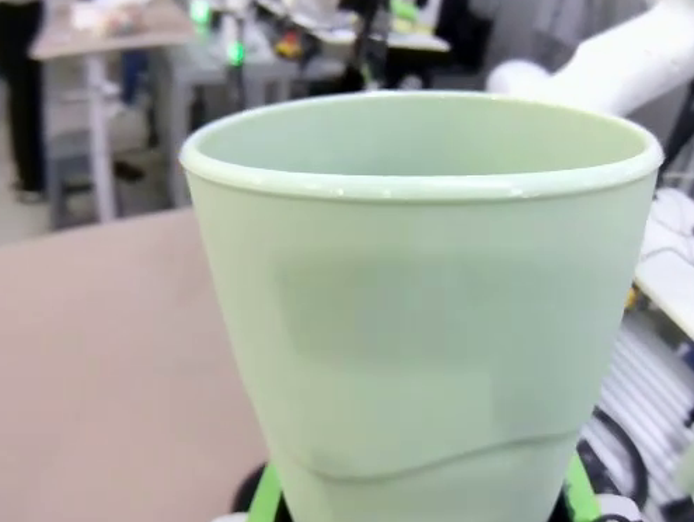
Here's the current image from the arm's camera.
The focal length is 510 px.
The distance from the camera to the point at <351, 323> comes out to 67 millimeters.
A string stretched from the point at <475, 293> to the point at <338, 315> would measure 18 millimeters.
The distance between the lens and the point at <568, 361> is 74 millimeters.
